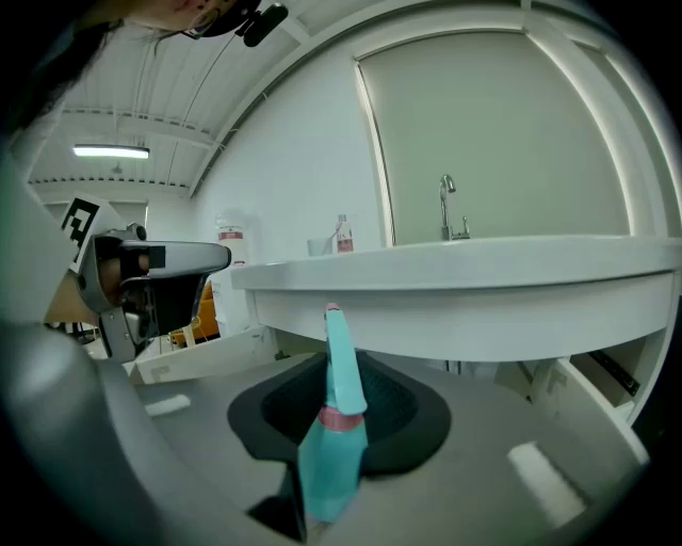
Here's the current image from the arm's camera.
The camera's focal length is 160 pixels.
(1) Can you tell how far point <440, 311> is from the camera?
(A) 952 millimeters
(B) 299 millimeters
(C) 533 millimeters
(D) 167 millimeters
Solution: D
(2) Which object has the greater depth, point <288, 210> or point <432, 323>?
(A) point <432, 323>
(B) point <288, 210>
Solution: B
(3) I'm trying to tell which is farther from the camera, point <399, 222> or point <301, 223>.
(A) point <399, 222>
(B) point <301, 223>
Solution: B
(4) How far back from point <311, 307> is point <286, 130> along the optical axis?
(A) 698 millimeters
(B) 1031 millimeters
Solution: A
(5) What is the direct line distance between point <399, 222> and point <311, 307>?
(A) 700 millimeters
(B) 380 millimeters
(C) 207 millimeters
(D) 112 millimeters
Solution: A
